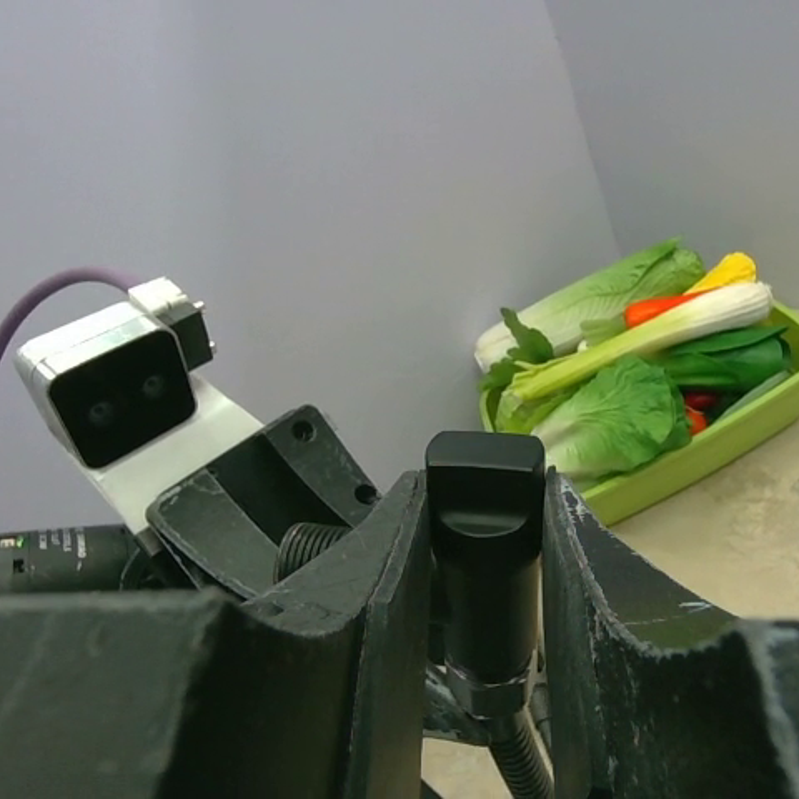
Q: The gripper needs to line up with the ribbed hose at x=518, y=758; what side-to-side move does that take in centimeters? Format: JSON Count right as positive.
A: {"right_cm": 0.9}
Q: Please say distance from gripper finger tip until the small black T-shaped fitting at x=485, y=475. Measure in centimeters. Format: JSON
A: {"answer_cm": 1.9}
